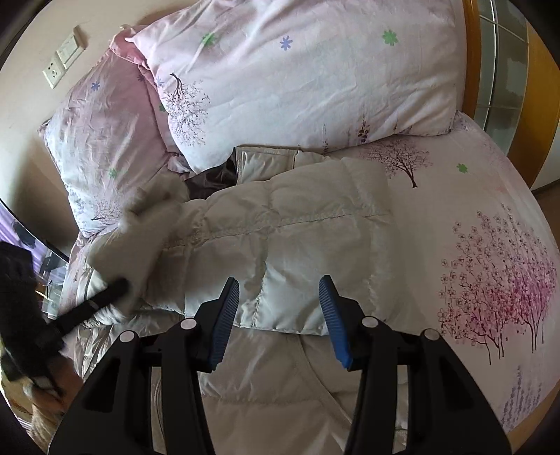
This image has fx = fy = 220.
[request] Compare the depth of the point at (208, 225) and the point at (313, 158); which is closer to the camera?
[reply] the point at (208, 225)
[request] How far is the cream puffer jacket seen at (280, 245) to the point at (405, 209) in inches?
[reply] approx. 7.0 inches
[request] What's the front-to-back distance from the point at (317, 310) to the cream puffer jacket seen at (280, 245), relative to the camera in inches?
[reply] approx. 1.3 inches
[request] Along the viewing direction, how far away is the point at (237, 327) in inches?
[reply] approx. 7.1 inches
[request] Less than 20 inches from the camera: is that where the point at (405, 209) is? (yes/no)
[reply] yes
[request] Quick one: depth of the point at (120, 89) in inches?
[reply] approx. 10.5 inches
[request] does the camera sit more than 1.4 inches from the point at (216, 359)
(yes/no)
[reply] yes
